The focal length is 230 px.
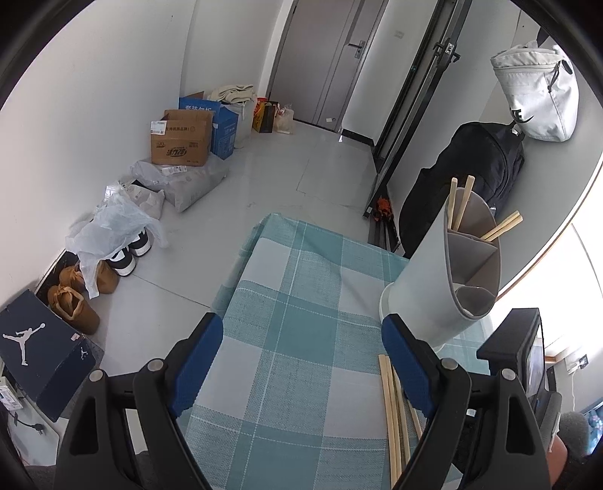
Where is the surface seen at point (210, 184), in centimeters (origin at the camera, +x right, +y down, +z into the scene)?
(-41.5, -33.8, 97.8)

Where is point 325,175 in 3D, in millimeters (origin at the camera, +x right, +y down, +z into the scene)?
(158, -524, 1418)

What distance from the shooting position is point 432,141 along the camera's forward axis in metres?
0.89

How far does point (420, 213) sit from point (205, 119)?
3.071 ft

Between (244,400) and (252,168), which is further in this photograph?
(252,168)

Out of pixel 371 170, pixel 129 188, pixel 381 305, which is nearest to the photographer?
pixel 381 305

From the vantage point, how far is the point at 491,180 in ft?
1.17

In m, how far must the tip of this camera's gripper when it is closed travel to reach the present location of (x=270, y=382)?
0.10

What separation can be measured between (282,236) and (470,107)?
36.66 inches

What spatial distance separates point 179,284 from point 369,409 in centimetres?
67.1

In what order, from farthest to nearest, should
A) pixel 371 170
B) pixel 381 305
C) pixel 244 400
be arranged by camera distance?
pixel 371 170, pixel 381 305, pixel 244 400

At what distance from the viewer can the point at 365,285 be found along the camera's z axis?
307 mm

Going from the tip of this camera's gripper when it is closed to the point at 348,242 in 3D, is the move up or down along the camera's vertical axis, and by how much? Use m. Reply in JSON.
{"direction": "up", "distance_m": 0.059}

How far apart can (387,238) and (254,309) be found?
38.46 inches

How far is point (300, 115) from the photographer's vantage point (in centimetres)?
216.7

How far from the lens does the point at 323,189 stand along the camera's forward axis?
1.29 metres

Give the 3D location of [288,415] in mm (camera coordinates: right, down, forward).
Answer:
(-11, 142, 174)

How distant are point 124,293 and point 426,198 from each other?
37.88 inches

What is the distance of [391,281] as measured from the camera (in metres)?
0.33

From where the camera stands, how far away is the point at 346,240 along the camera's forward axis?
358 millimetres

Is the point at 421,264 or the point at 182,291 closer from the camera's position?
the point at 421,264

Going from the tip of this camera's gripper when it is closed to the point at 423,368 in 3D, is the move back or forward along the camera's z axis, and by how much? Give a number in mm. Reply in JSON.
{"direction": "back", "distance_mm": 63}

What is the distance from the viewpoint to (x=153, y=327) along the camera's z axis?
0.56m

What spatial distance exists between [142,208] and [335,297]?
2.747 ft

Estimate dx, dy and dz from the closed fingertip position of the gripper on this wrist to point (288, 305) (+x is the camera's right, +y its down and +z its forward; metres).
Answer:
(-0.013, 0.019, 0.123)

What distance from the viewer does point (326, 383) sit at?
205mm

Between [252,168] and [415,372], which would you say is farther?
[252,168]
